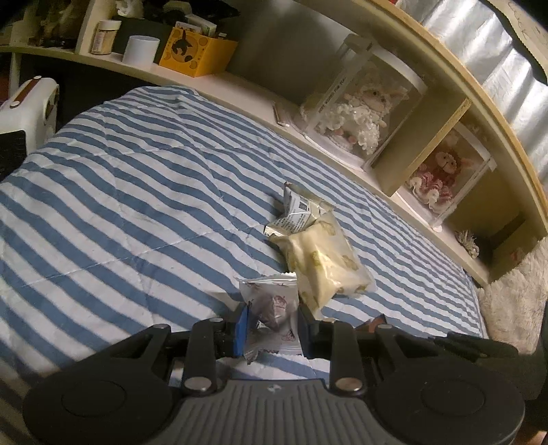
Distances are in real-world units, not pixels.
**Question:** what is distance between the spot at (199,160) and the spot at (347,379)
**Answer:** About 24.1 cm, straight-line.

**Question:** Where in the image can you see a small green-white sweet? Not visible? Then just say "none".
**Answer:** none

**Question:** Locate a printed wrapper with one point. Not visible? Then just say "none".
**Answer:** (298,210)

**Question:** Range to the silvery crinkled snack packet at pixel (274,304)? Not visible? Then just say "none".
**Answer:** Roughly 14.1 cm from the viewpoint.

